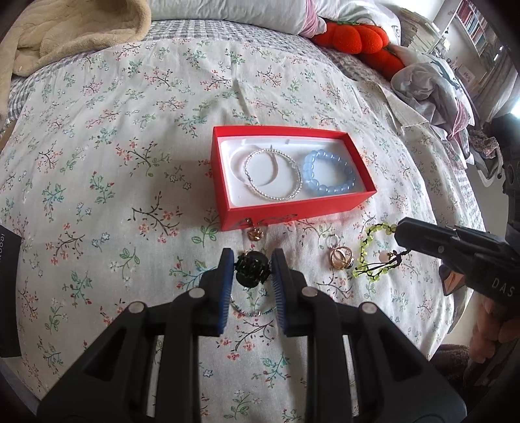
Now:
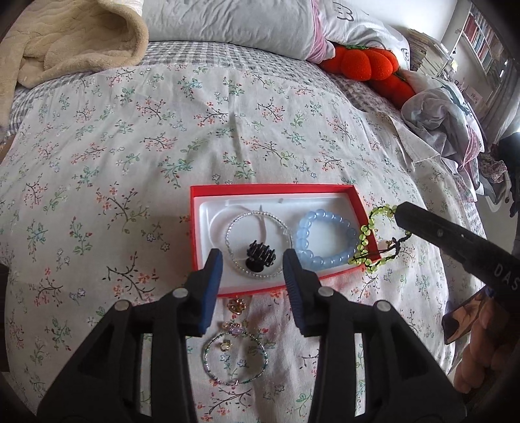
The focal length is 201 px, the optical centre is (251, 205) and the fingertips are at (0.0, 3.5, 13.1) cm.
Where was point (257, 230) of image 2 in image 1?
[270, 164]
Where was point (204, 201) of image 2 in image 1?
[224, 140]
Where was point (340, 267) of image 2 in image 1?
[342, 195]
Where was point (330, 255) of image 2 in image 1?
[333, 185]
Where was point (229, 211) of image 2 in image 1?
[245, 149]
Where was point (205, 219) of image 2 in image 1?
[226, 155]
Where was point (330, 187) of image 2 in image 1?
[328, 133]
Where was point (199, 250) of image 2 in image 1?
[223, 180]
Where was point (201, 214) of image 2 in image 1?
[222, 151]
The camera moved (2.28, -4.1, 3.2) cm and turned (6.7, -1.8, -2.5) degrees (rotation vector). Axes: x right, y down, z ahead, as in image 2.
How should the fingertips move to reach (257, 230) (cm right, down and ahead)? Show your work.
Same point in image 1: (270, 164)
Lens distortion: small
With the camera's turn undone = (270, 164) rotated by (-6.7, 1.8, 2.5) degrees = (277, 189)
Disparity in y = 189 − 230 = -41 px
Pixels from centre = 189 − 205 = -16 px
Depth = (focal length × move down − pixels from centre × move ahead) ÷ disparity = (201 × (-4.1) − (-16) × 3.2) ÷ (-41) = (-824.1 − (-51.2)) ÷ (-41) = -772.9 ÷ (-41) = 18.9 cm
Right of the camera = (x − centre x) × depth ÷ focal length = (257 − 251) × 18.9 ÷ 201 = 0.6 cm
Down from the camera = (y − centre y) × depth ÷ focal length = (230 − 205) × 18.9 ÷ 201 = 2.4 cm
From the fingertips = (right, down, depth) − fingertips = (0.6, 2.4, 18.9) − (0.0, 3.5, 13.1) = (0.6, -1.1, 5.8) cm
If I closed now, would that point be between the fingertips? no
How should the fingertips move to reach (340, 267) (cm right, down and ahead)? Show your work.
Same point in image 1: (342, 195)
Lens distortion: too large to triangulate
Estimated depth ≈ 17.1 cm
Right of the camera ≈ 8.5 cm
Down from the camera ≈ 5.9 cm
From the fingertips = (right, down, depth) − fingertips = (8.5, 5.9, 17.1) − (0.0, 3.5, 13.1) = (8.5, 2.4, 4.0) cm
If I closed now, would that point be between the fingertips? no
